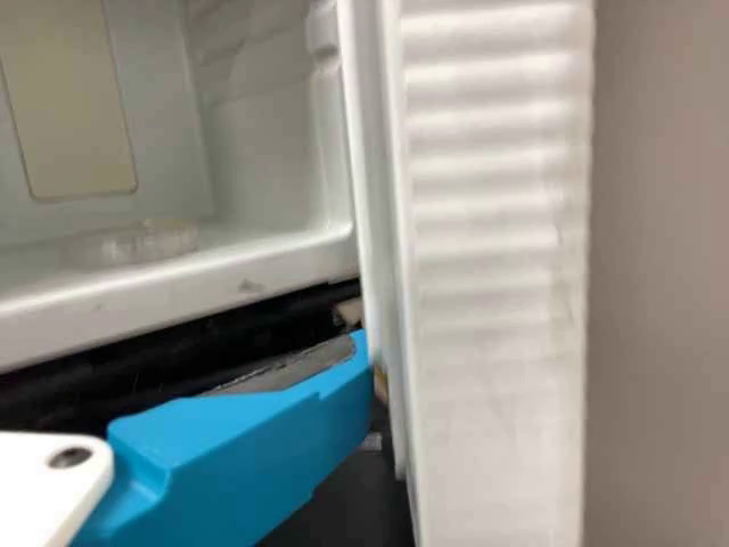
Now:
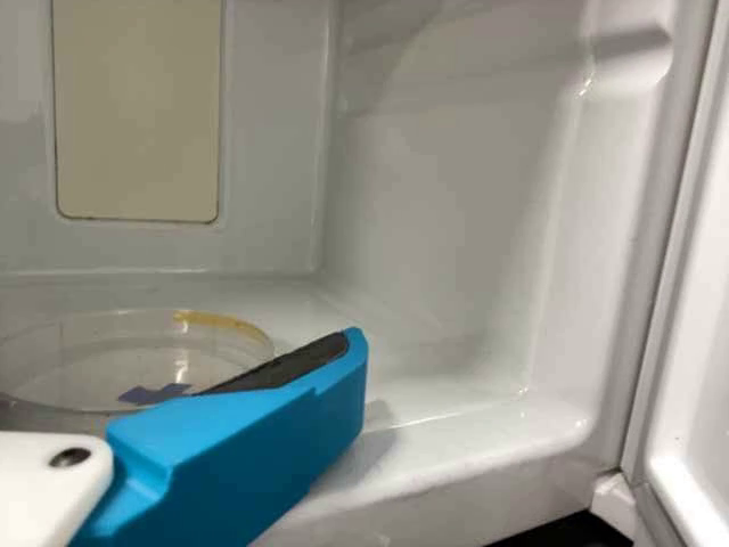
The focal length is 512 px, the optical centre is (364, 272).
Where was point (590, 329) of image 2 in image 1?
[340, 183]
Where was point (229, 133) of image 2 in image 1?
[135, 128]
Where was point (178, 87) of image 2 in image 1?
[97, 102]
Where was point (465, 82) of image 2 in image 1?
[269, 77]
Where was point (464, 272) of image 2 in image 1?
[290, 178]
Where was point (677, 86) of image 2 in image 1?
[342, 68]
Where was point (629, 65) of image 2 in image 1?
[326, 61]
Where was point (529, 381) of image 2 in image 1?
[325, 220]
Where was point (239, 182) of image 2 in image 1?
[148, 160]
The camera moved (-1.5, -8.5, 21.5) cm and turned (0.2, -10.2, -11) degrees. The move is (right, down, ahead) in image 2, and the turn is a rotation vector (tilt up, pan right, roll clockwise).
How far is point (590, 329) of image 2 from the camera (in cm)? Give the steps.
Same point in image 1: (340, 183)
Lens distortion: small
With the camera's turn undone = (340, 183) rotated by (-0.2, 10.2, 11) degrees = (449, 190)
Shift in x = 449 - 590 = -141 px
Pixels from centre = 449 - 364 = 85 px
Depth = (focal length * move right - pixels from centre * move ahead) / shift = (512 * (-1.5) - 85 * 21.5) / (-141) = (-768 - 1827.5) / (-141) = -2595.5 / (-141) = 18.4 cm
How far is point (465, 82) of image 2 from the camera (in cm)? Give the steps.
Same point in image 1: (269, 77)
Lens distortion: small
With the camera's turn undone = (269, 77) rotated by (-0.2, 10.2, 11) degrees = (399, 75)
Shift in x = 399 - 465 = -66 px
Pixels from centre = 399 - 364 = 35 px
Depth = (focal length * move right - pixels from centre * move ahead) / shift = (512 * (-1.5) - 35 * 21.5) / (-66) = (-768 - 752.5) / (-66) = -1520.5 / (-66) = 23.0 cm
